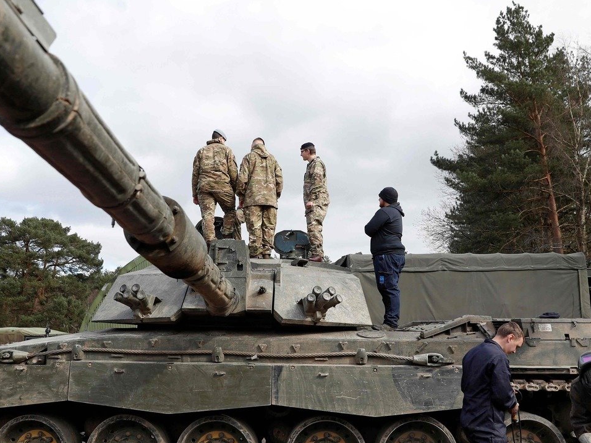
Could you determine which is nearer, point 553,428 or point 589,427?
point 589,427

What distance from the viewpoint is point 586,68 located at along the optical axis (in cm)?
2482

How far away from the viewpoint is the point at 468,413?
5424mm

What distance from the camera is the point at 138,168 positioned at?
4.13 m

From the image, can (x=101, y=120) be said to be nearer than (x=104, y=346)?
Yes

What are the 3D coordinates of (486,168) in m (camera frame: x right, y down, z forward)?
(7.94, -2.20, 25.64)

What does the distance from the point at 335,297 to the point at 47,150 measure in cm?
452

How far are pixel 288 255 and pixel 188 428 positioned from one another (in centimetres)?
344

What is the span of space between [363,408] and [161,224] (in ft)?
12.3

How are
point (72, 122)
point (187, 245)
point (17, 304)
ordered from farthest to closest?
point (17, 304)
point (187, 245)
point (72, 122)

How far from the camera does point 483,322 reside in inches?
308

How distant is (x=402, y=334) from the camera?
785cm

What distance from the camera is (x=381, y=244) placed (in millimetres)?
8785

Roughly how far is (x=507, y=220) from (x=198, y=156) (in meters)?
17.4

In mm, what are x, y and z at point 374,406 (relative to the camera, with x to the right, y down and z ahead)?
(919, 2142, 7078)

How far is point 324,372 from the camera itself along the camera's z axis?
23.5 ft

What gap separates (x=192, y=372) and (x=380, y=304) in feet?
31.6

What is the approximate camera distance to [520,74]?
84.2 ft

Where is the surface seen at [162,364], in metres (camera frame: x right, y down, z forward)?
(-1.57, 1.70, 7.21)

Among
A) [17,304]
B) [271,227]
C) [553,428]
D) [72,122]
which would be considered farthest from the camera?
[17,304]

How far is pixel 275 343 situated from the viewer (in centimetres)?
746

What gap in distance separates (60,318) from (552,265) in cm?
2733

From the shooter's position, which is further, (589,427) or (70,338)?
(70,338)
